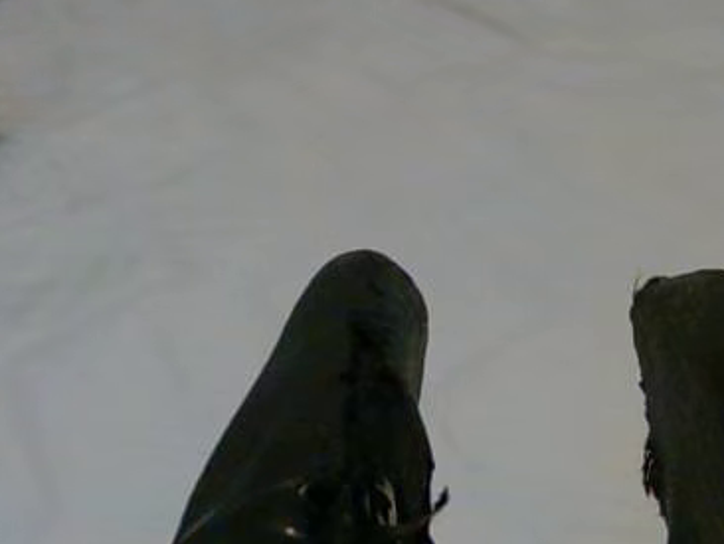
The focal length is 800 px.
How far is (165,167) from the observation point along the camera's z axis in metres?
0.49

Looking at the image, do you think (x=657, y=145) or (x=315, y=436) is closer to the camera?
(x=315, y=436)

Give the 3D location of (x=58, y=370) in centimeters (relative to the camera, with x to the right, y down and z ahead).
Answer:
(-13.1, 4.3, 37.3)

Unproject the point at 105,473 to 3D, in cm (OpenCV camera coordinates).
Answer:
(-9.6, 7.7, 32.5)

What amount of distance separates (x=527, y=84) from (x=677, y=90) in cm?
9.4

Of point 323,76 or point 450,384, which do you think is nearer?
point 450,384

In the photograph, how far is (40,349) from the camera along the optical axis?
38.6cm

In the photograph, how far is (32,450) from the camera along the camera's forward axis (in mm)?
342

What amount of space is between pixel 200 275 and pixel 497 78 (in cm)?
23.5

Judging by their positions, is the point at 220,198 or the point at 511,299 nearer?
the point at 511,299

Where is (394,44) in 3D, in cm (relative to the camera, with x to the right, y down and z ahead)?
(2.4, -16.4, 57.0)

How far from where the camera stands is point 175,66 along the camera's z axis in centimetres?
59.1

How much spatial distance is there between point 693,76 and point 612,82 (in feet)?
0.17

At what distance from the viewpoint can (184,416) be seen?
0.34m

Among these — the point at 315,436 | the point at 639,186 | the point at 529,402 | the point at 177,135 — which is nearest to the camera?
the point at 315,436

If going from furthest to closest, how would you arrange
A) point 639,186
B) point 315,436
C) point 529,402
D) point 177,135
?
point 177,135 > point 639,186 > point 529,402 > point 315,436

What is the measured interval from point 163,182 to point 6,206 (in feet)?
0.29

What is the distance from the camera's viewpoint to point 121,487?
1.045 feet

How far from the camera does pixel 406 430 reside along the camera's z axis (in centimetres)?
7.6

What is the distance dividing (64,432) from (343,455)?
307 mm

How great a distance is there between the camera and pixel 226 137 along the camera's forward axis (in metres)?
0.50

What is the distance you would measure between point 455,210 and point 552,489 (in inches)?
6.74

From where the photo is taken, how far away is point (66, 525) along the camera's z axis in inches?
12.25
